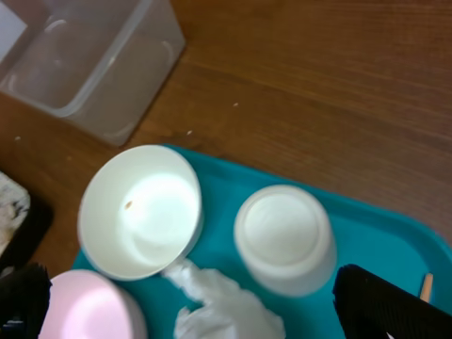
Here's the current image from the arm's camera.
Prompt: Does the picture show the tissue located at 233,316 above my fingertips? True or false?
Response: False.

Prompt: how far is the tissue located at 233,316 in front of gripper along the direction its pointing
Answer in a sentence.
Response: Depth-wise, along the approach, the tissue located at 233,316 lies in front of the fingers by 0.08 metres.

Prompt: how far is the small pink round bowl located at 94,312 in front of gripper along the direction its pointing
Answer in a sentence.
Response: Depth-wise, along the approach, the small pink round bowl located at 94,312 lies in front of the fingers by 0.14 metres.

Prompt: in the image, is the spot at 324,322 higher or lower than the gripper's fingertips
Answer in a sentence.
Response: In the image, the spot at 324,322 appears lower than the gripper's fingertips.

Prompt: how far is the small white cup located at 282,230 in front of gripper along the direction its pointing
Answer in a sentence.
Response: Depth-wise, along the approach, the small white cup located at 282,230 lies in front of the fingers by 0.08 metres.

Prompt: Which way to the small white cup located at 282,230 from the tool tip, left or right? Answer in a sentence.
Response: For alignment with the small white cup located at 282,230, the direction of travel is right.

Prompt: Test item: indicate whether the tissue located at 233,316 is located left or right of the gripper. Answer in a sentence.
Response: From the hand's current position, the tissue located at 233,316 is to the right.

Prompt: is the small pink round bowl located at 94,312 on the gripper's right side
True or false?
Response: false

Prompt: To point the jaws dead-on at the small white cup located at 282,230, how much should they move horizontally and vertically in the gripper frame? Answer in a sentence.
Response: The in-plane displacement from the gripper axis to the small white cup located at 282,230 amounts to 0.06 metres to the right and 0.04 metres down.

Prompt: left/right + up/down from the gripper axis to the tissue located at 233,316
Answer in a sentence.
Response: The sideways and vertical offset from the gripper's axis to the tissue located at 233,316 is 0.03 metres to the right and 0.11 metres down.

